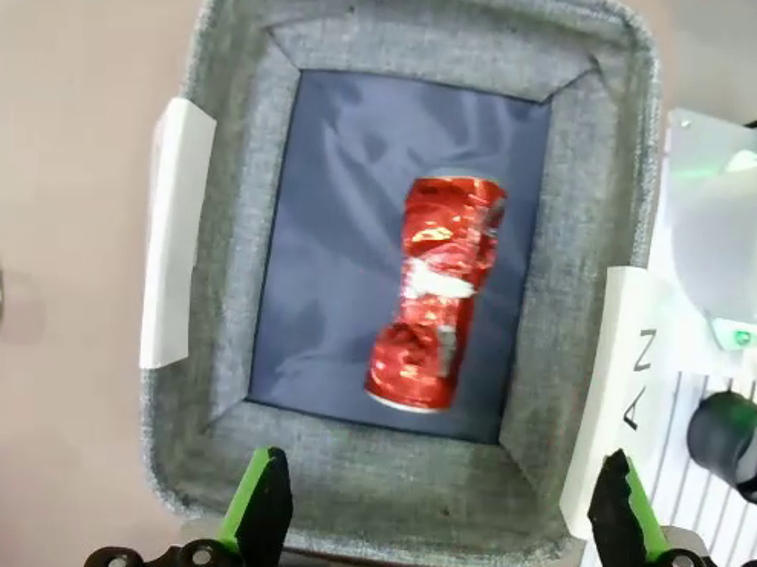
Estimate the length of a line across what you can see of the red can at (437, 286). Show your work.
Physical size ≈ 13.3 cm
Edges: (410, 409), (463, 174)
Apparent size = √((463 - 410)² + (409 - 174)²) = 241 px
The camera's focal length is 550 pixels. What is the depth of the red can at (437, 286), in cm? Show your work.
Depth = focal length × physical size / apparent size = 550 × 13.3 / 241 = 30.4 cm
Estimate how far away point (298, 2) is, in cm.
26.5
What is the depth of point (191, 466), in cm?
28.0
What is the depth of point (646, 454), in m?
0.483
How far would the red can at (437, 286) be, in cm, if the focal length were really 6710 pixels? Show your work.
Depth = focal length × physical size / apparent size = 6710 × 13.3 / 241 = 370.3 cm
